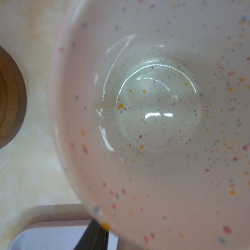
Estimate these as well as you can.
Q: how to center the jaws on the brown disc coaster at column 13, row 93? left or right, up or down, how much
Tell me briefly.
A: The offset is 104 mm left and 54 mm up.
Q: Is the gripper going to be short of the brown disc coaster at column 13, row 93 even after moving 98 mm in the direction it points?
A: Nope.
